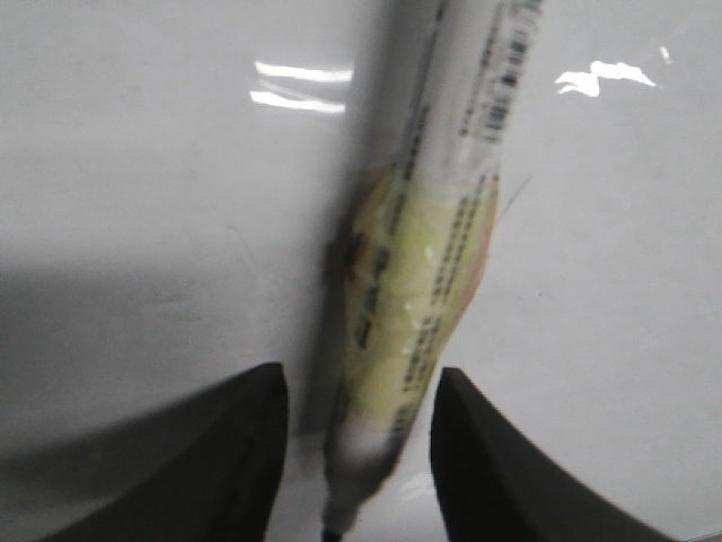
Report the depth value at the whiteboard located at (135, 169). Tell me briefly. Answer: 95 mm, roughly.
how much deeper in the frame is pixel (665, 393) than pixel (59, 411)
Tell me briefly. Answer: By about 51 mm.
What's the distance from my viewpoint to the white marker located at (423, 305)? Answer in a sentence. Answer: I'd estimate 89 mm.
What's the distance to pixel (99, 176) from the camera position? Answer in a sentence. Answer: Its depth is about 94 mm.
